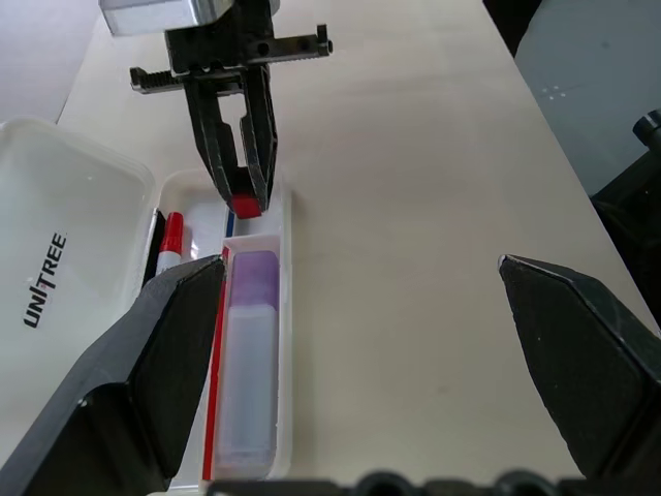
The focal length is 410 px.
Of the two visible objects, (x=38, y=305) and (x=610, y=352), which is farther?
(x=38, y=305)

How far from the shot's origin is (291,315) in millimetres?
235

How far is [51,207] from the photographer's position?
22.5 centimetres

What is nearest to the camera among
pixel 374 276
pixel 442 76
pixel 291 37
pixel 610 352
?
pixel 610 352

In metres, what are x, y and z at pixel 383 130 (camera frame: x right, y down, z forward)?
(0.040, -0.088, 0.301)

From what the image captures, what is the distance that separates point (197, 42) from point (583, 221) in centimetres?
23.7

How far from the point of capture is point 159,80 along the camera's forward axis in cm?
21.9

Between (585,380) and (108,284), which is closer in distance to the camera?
(585,380)

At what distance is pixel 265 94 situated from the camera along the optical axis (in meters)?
0.21

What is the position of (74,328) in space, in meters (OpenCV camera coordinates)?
(-0.135, 0.042, 0.215)

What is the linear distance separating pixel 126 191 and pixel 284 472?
201 mm

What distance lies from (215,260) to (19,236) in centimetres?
17.1

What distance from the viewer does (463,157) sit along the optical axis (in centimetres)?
28.0

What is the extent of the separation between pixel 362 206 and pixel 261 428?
0.14m

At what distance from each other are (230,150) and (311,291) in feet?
0.31

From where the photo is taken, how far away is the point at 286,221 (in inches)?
10.48

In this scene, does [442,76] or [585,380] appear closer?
[585,380]

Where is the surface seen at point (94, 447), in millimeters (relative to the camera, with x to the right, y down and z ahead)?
(-34, 29, 58)

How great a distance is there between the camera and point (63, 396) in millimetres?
58

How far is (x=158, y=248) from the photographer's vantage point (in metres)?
0.26

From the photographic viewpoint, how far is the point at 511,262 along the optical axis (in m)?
0.10

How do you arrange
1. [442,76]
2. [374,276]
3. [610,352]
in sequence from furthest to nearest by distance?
[442,76] > [374,276] > [610,352]

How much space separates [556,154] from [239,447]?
0.27 m
